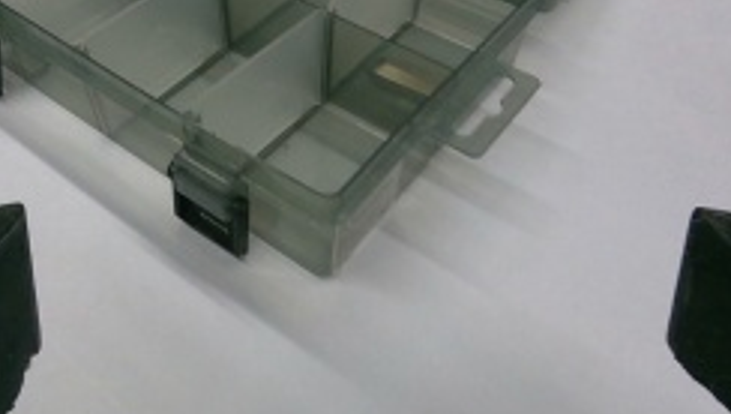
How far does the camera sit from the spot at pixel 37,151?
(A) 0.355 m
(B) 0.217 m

B

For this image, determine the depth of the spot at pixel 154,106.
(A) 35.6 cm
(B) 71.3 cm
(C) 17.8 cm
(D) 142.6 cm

C

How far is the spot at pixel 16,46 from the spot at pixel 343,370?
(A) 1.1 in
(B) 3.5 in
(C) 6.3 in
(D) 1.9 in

C

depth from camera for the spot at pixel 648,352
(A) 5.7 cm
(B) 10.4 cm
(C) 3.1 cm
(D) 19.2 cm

D

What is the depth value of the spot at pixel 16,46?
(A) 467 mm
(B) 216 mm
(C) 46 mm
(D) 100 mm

B

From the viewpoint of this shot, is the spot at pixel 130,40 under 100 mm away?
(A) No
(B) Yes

A

